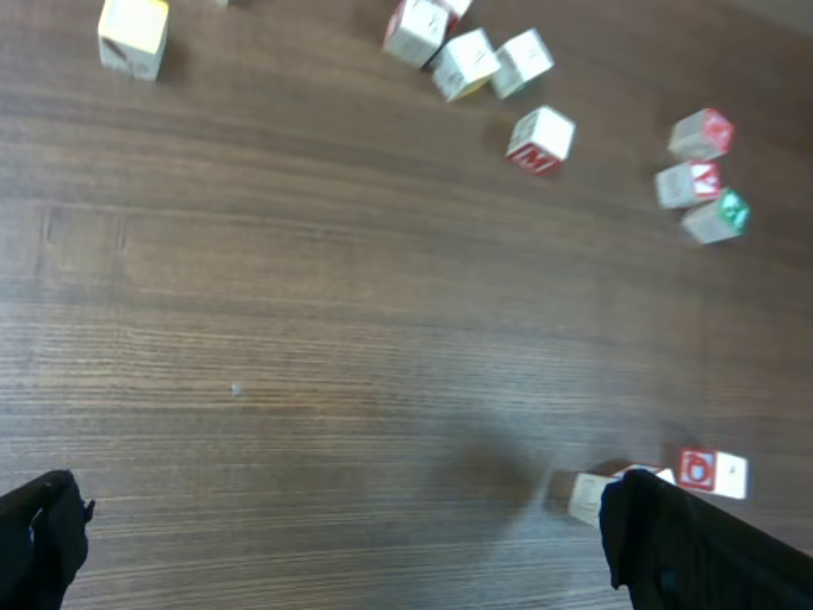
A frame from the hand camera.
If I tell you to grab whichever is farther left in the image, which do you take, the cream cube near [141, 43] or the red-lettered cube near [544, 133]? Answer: The cream cube.
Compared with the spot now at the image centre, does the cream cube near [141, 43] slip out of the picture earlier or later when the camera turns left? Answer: Later.
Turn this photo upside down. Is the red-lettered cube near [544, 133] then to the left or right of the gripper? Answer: Left.
